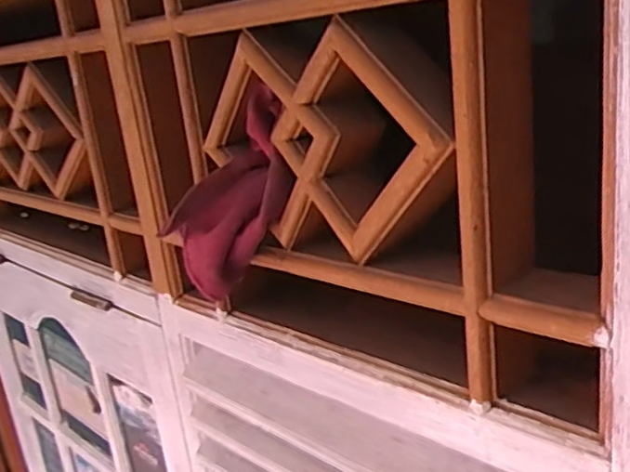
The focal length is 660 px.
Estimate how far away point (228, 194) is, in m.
0.457
